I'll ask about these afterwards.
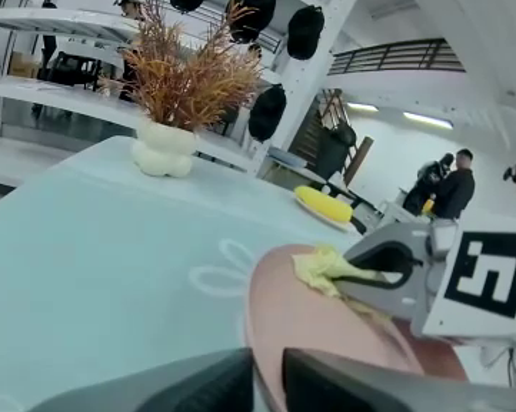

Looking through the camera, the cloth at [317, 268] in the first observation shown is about 22 centimetres away.
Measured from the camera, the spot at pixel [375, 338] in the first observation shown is 17 centimetres away.
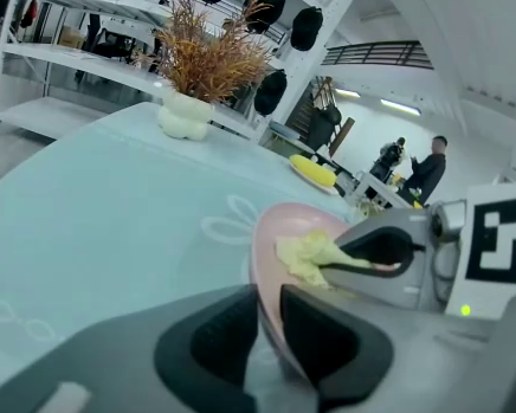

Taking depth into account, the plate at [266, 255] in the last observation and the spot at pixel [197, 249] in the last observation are 6 centimetres apart.
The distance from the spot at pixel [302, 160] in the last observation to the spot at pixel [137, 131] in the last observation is 42 centimetres.
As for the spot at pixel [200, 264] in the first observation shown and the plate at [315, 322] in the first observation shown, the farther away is the spot at pixel [200, 264] in the first observation shown.
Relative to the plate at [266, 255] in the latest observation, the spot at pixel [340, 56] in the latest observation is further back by 386 centimetres.
